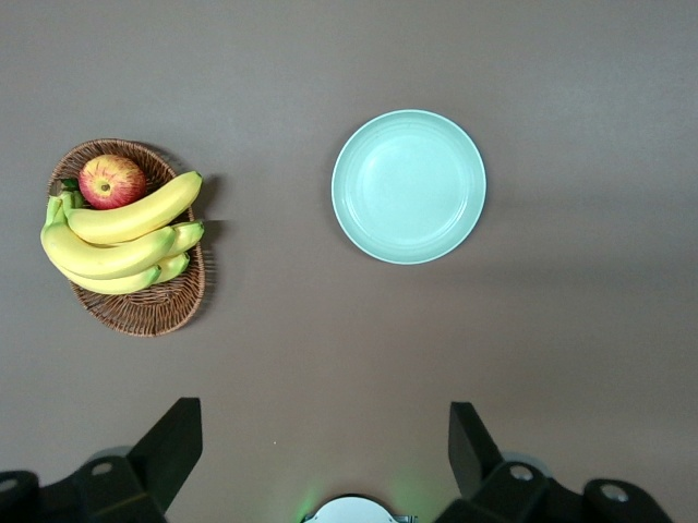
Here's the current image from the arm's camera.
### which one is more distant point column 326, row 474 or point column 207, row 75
point column 326, row 474

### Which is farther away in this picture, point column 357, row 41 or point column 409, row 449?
point column 409, row 449

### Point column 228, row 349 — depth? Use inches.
about 25.5 inches

